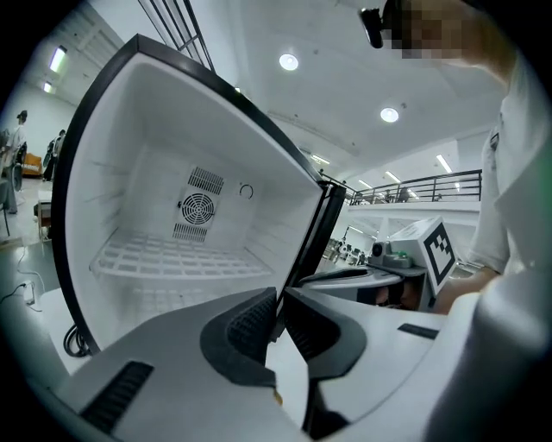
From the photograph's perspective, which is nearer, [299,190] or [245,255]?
[299,190]

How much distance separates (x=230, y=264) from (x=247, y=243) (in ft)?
0.45

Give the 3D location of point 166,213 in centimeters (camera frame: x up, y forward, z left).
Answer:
(2.3, 25.5, 27.0)

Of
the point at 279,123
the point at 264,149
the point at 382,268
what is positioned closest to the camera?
the point at 382,268

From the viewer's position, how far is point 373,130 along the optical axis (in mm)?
3224

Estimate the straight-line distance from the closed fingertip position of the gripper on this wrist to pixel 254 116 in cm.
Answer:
19.2

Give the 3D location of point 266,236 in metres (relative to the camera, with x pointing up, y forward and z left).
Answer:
(-0.040, 0.371, 0.036)

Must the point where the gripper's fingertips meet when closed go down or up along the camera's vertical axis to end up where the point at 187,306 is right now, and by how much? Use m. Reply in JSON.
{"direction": "down", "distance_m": 0.168}

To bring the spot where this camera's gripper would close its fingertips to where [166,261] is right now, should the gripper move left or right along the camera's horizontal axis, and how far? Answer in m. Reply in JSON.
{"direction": "left", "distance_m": 0.207}

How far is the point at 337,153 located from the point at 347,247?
4.23 metres

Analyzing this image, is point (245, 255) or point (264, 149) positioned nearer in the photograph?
point (264, 149)

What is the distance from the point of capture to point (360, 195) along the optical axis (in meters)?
5.32

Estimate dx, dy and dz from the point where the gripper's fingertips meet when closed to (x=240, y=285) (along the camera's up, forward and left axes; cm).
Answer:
(-15.2, 28.9, 13.5)

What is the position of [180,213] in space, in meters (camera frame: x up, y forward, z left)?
(0.023, 0.276, 0.240)

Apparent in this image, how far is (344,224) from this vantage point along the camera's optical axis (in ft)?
18.23

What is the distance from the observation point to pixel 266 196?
406 millimetres

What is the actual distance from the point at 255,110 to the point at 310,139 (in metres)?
6.16

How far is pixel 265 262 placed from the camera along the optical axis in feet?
1.16

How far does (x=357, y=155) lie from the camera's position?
468.5 cm

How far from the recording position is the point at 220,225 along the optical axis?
366 mm

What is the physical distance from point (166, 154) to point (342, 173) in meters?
6.64

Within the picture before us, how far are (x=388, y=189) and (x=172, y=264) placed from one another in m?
5.74

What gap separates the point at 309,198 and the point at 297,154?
4.80 inches

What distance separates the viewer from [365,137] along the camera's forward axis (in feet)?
12.00

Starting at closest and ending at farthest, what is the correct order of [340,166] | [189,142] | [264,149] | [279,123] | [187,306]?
[264,149], [189,142], [187,306], [279,123], [340,166]

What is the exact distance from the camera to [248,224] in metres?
0.43

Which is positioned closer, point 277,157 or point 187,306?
point 277,157
